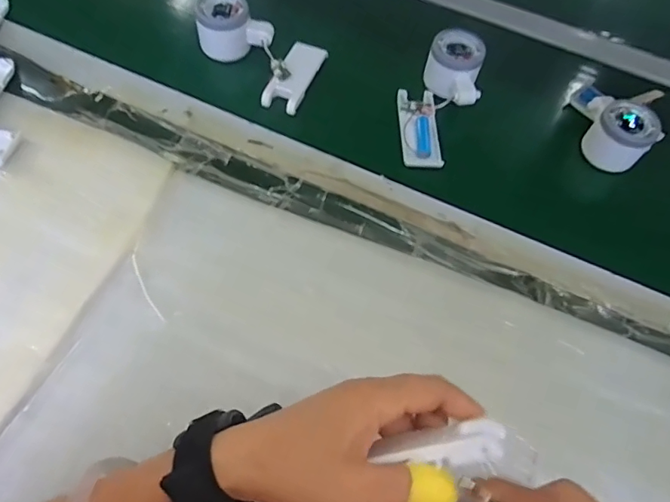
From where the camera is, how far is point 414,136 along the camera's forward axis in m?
0.537

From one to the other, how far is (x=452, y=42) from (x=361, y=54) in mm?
222

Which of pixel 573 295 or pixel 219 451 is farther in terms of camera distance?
pixel 573 295

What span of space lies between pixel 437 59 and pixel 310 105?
0.271 metres

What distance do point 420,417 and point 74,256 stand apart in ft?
1.054

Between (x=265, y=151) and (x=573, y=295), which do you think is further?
(x=265, y=151)

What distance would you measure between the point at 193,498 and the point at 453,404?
0.145 m

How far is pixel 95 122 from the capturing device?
509 mm

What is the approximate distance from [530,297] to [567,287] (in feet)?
0.125

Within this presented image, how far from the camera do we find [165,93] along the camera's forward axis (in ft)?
1.768

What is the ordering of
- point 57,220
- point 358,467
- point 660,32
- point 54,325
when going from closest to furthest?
point 358,467
point 54,325
point 57,220
point 660,32

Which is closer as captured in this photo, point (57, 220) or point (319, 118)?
point (57, 220)

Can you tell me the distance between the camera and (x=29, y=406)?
373 millimetres

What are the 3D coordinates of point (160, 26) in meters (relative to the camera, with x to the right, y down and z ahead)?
(-0.495, -0.636, 1.410)

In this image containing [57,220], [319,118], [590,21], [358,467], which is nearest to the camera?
[358,467]

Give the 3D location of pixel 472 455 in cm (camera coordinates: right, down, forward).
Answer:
(6.6, 9.9, 24.0)

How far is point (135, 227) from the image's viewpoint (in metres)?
0.453

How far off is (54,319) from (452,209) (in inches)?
14.51

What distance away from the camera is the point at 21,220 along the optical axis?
44.2cm

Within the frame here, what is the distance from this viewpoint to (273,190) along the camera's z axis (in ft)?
1.616

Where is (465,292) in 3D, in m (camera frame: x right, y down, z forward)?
(0.116, 0.037, 0.444)

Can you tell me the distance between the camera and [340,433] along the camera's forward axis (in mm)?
253

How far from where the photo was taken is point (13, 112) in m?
0.494
